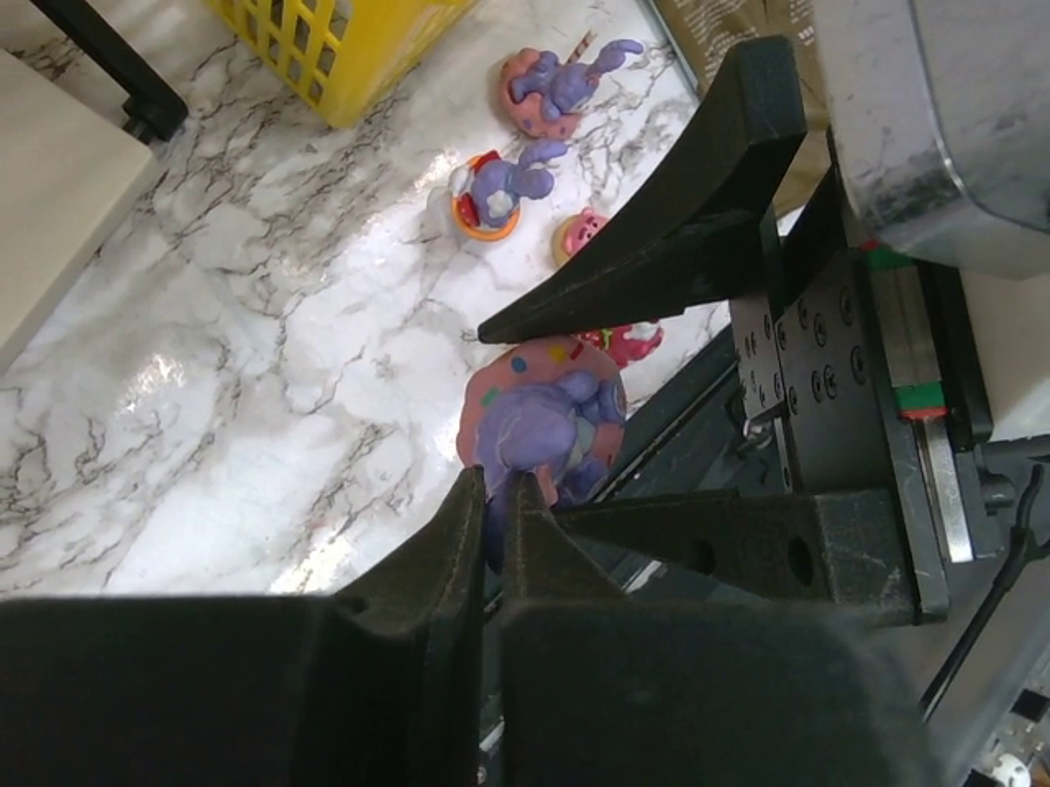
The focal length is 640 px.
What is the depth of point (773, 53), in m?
0.112
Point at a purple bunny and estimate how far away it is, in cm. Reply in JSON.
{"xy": [501, 184], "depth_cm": 36.2}
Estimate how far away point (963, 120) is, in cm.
5.4
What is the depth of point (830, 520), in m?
0.100
